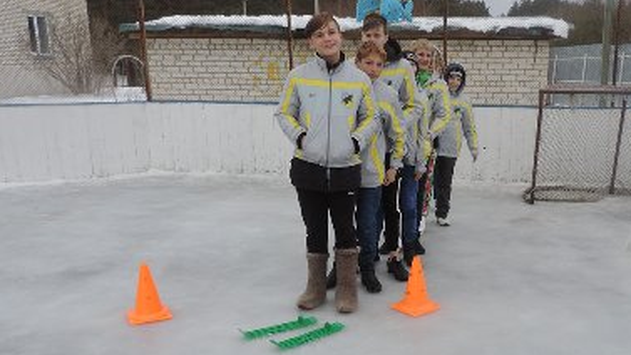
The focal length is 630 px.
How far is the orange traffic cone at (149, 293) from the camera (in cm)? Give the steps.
Edges: (144, 262), (144, 324)
True size ≈ 33.9 cm
Apparent size = 324 - 262 = 62 px
Distance from the camera = focal length · true size / apparent size = 630 · 33.9 / 62 = 344.5 cm
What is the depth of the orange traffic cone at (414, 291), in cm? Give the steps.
Edges: (420, 257), (396, 311)
True size ≈ 33.7 cm
Apparent size = √((420 - 396)² + (311 - 257)²) = 59 px
Distance from the camera = focal length · true size / apparent size = 630 · 33.7 / 59 = 359.8 cm
